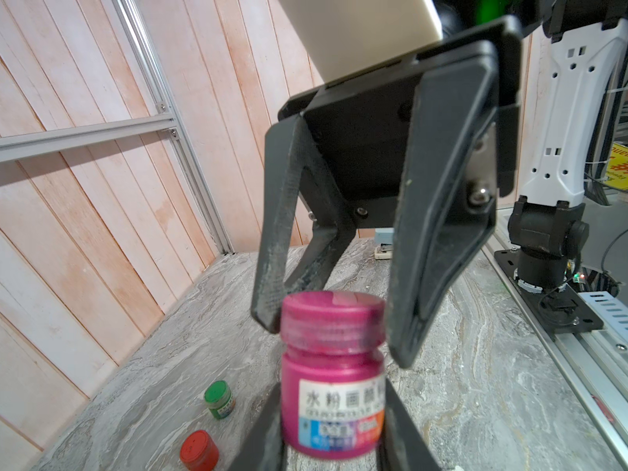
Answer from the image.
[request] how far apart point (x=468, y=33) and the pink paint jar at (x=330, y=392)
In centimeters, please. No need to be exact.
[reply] ~11 centimeters
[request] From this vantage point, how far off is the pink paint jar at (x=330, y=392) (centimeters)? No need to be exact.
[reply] About 7 centimeters.
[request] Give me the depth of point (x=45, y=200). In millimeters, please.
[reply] 468 millimeters from the camera.
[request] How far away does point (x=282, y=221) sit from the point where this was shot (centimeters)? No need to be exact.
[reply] Maybe 10 centimeters.
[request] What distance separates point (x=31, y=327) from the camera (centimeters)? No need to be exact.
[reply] The camera is 43 centimeters from point (x=31, y=327).
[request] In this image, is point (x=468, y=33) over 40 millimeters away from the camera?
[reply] Yes
